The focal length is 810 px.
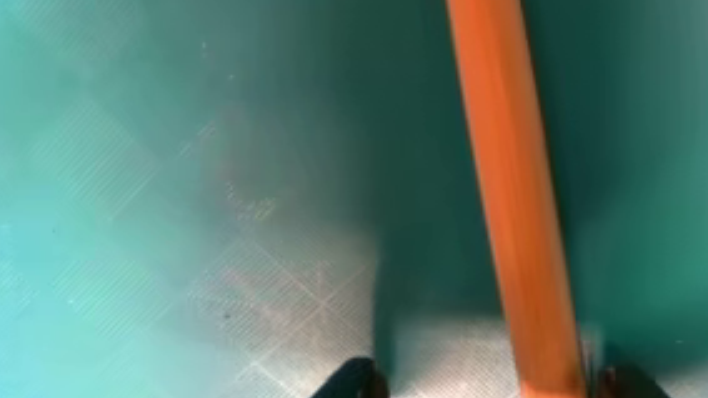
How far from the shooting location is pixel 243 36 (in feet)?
0.31

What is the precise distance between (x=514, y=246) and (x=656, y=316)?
0.02 meters

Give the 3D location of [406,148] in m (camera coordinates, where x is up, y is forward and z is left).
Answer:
(0.006, 0.094, -0.006)

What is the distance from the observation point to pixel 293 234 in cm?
10.1

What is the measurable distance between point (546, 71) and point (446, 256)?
26 millimetres

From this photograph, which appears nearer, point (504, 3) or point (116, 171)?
point (504, 3)

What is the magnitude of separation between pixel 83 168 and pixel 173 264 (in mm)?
16

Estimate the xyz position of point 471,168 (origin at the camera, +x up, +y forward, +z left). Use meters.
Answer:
(0.003, 0.093, -0.014)

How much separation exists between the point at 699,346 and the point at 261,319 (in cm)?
5.4

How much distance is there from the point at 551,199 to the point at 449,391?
0.03 metres

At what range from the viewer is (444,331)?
0.335 feet

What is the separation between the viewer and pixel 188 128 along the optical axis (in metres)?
0.10

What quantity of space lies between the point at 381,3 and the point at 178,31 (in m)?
0.02

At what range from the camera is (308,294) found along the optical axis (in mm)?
104

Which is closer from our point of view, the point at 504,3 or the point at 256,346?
the point at 504,3

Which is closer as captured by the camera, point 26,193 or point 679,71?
point 679,71

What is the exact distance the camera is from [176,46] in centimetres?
9.5

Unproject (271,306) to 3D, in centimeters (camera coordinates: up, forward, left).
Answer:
(-1.3, 10.6, 1.0)

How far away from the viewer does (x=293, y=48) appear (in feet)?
0.30

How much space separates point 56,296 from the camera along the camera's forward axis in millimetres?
112

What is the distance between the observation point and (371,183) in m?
0.10
